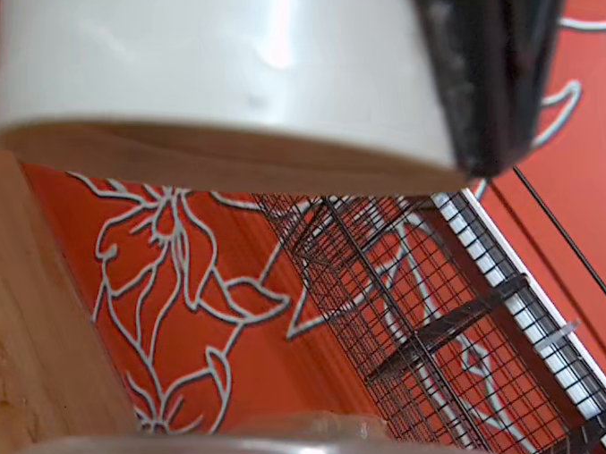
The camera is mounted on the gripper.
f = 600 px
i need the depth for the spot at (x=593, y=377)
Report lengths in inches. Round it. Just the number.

18

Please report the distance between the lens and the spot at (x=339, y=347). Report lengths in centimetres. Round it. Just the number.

59

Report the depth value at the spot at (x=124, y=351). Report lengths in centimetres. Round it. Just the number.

69

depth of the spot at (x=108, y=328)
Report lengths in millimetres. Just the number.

700

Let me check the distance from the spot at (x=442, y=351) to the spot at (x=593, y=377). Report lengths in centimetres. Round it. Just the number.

12

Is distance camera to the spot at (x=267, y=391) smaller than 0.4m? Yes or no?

no

